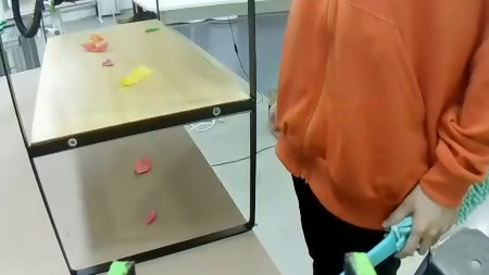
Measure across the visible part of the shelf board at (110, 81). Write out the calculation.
True span: about 20.4 cm
Opposite edges: (37, 98), (214, 59)
Apparent span = sqrt((214 - 37)^2 + (98 - 59)^2) = 181 px
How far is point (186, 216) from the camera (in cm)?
46.1
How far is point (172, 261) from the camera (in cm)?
39.8
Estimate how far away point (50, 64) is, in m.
0.484
